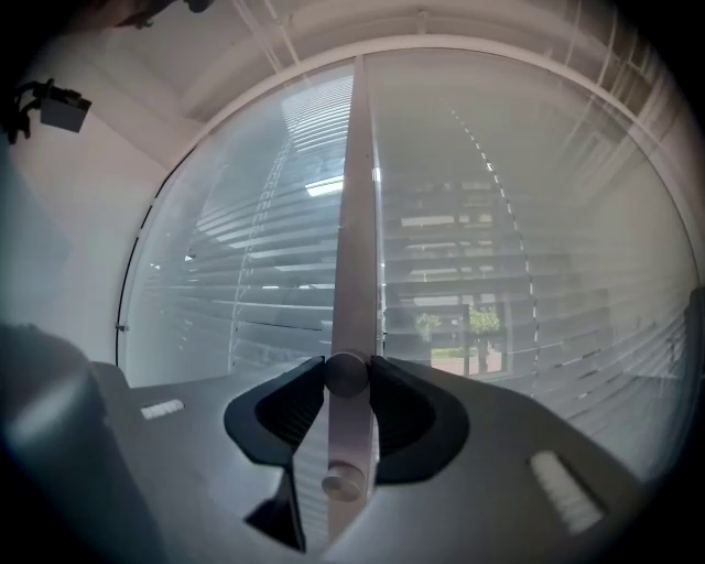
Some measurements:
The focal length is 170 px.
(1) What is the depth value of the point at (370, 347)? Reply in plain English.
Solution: The distance from the camera to the point at (370, 347) comes out to 10.7 cm.
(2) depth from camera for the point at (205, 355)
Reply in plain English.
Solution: The point at (205, 355) has a depth from the camera of 19.3 cm.
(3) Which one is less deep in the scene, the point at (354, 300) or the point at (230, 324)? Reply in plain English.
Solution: In this photo, of the point at (354, 300) and the point at (230, 324), the one closer to the camera is the point at (354, 300).
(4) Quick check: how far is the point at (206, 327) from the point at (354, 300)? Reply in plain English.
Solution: The point at (354, 300) lies at a distance from the point at (206, 327) of about 24.8 cm.
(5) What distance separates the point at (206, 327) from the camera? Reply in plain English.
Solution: The depth of the point at (206, 327) is 20.5 cm.
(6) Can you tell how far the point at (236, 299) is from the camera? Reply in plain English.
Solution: The distance between the lens and the point at (236, 299) is 19.8 cm.
